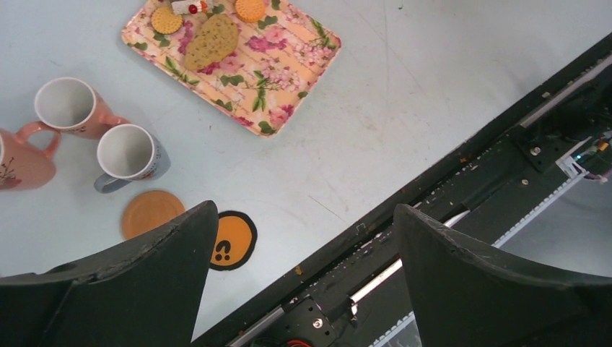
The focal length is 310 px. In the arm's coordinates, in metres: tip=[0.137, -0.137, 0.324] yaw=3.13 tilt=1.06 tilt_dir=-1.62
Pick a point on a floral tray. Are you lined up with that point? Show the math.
Floral tray: at (255, 84)
Where the gripper would land if lowered vertically: (292, 224)
Gap right in the picture ≈ -0.060 m
Gap up in the picture ≈ 0.218 m
Picture right, in the arm's axes = (cos(yaw), sin(yaw)) = (cos(3.13), sin(3.13)) = (-1.000, 0.012)
Picture up, in the arm's axes = (-sin(yaw), cos(yaw)) = (-0.012, -1.000)
Move = gap right × picture right + gap up × picture up = -0.060 × (-1.000, 0.012) + 0.218 × (-0.012, -1.000) = (0.057, -0.219) m
Goal = tip + move = (0.137, -0.137) + (0.057, -0.219) = (0.194, -0.356) m
Distance to move = √(0.057² + (-0.219)²) = 0.226 m
Lined up (within 0.02 m)? 0.226 ≥ 0.02, so no
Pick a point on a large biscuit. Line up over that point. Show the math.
Large biscuit: at (213, 43)
Where the gripper would land if lowered vertically: (292, 224)
Gap right in the picture ≈ -0.124 m
Gap up in the picture ≈ 0.273 m
Picture right, in the arm's axes = (cos(yaw), sin(yaw)) = (cos(3.13), sin(3.13)) = (-1.000, 0.012)
Picture up, in the arm's axes = (-sin(yaw), cos(yaw)) = (-0.012, -1.000)
Move = gap right × picture right + gap up × picture up = -0.124 × (-1.000, 0.012) + 0.273 × (-0.012, -1.000) = (0.121, -0.274) m
Goal = tip + move = (0.137, -0.137) + (0.121, -0.274) = (0.258, -0.411) m
Distance to move = √(0.121² + (-0.274)²) = 0.300 m
Lined up to begin with (within 0.02 m)? 0.300 ≥ 0.02, so no
